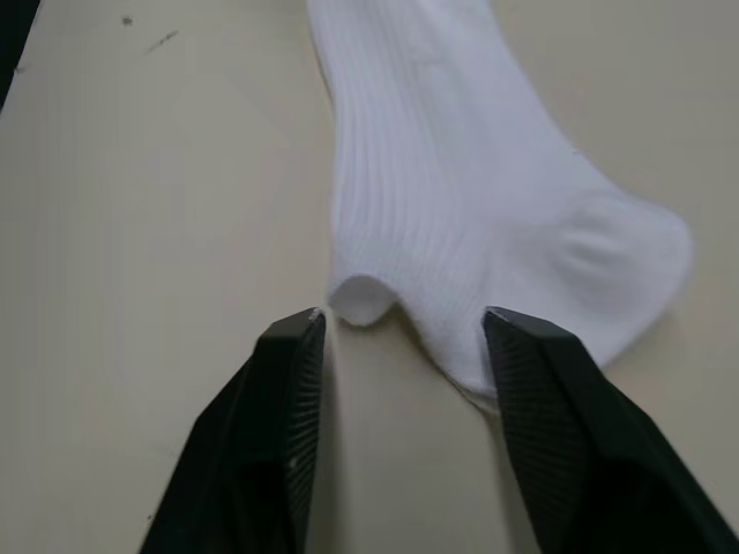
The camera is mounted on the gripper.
Which of these is closer to the viewer: the surface at (368, 45) or the surface at (440, 142)?
surface at (440, 142)
Okay, the surface at (405, 19) versus the surface at (394, 114): which one's closer to the camera?
surface at (394, 114)
Can you see whether the surface at (427, 39) or the surface at (401, 382) is farther from the camera?
surface at (427, 39)
Give the depth of the surface at (420, 189) relative to the camera. Give it in inches. Digits only.
5.1
What's the distance between the surface at (440, 142) and the surface at (368, 45)? Give it in inches. Digits only.
2.1
The surface at (401, 382) to the surface at (427, 39), how far? Give it in inches. Digits only.
5.3
